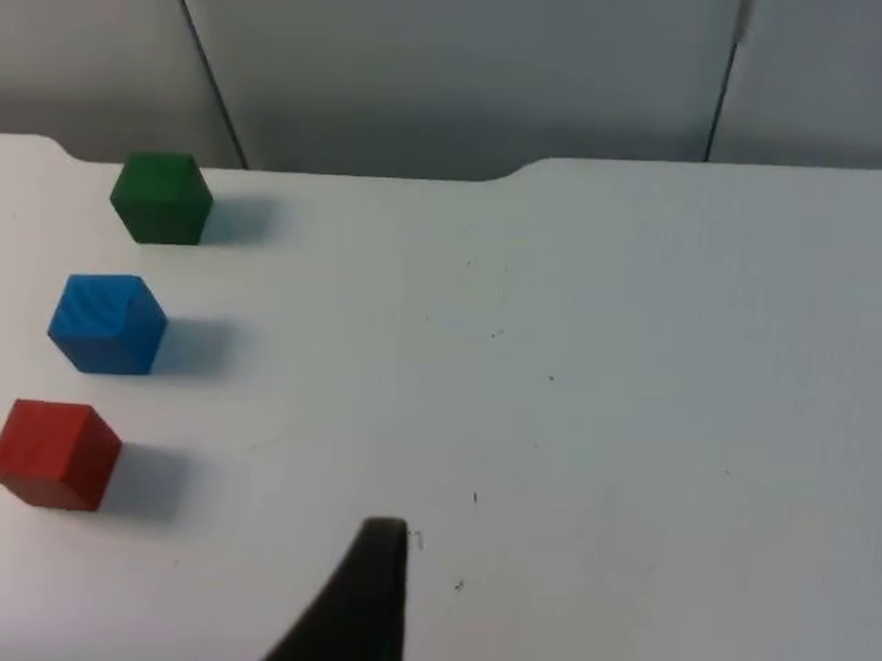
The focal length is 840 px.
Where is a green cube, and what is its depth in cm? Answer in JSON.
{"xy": [160, 196], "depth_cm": 60.7}
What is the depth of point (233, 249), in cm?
64.0
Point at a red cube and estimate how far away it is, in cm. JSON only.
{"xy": [59, 450], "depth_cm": 49.5}
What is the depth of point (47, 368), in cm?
59.1
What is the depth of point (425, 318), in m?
0.590
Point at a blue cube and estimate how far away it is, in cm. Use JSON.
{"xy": [108, 320], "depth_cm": 54.6}
